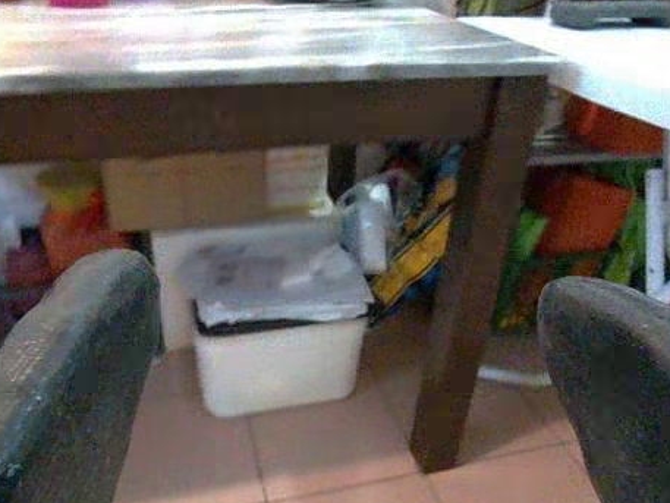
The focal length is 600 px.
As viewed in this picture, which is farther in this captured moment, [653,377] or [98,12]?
[98,12]

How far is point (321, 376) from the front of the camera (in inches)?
42.75

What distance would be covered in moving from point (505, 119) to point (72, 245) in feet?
2.636

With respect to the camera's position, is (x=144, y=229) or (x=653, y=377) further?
(x=144, y=229)

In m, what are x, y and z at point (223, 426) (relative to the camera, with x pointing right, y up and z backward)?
(-0.202, -0.315, -1.076)

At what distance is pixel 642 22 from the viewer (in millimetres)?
918

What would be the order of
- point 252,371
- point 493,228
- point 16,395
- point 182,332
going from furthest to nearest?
point 182,332
point 252,371
point 493,228
point 16,395

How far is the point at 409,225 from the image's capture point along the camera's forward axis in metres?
1.160

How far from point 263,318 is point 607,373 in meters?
0.904

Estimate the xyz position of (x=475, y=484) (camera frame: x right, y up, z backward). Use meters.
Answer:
(0.235, -0.390, -1.008)

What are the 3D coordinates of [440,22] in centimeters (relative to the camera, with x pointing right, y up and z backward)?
(14.2, 31.0, -81.1)

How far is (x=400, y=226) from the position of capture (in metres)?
1.185

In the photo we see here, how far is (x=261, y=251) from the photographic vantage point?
110.3 cm

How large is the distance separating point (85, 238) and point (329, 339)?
48.8 cm

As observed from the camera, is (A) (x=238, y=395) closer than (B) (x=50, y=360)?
No

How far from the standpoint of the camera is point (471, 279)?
2.678 ft

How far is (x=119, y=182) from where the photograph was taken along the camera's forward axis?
1.037 metres

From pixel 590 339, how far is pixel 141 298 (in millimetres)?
67

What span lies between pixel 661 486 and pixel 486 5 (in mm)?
1245

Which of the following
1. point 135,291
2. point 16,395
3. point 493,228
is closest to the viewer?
point 16,395

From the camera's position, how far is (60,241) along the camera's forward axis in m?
1.091

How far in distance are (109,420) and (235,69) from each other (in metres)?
0.501

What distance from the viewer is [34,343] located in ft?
0.224
